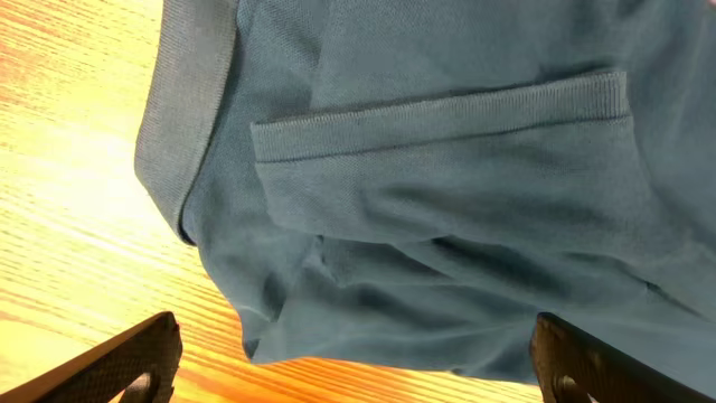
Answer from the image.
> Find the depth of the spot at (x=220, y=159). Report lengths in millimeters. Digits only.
196
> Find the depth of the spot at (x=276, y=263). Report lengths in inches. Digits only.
8.9
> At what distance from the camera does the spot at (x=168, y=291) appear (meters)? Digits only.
0.238
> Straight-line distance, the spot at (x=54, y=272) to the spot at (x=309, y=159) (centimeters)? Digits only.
18.5
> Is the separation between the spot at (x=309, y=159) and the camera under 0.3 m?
Yes
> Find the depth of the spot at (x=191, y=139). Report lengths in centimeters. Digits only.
18.9
